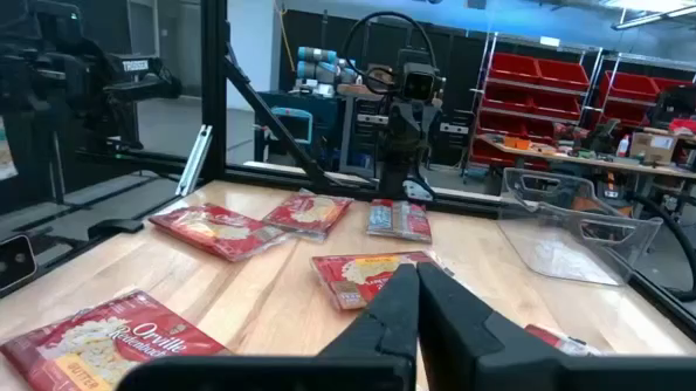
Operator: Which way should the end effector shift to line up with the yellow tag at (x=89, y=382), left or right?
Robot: left
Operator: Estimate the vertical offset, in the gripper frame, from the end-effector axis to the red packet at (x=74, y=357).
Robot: 14.2 cm down
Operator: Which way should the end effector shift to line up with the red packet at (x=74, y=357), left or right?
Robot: left
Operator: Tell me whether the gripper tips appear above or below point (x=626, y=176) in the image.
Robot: below
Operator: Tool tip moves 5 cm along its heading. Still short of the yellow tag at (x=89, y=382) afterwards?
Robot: yep
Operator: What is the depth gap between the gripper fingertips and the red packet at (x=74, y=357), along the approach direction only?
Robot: 12.5 cm
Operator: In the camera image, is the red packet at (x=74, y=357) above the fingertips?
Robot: nope
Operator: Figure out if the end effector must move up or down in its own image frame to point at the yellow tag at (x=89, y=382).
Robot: down
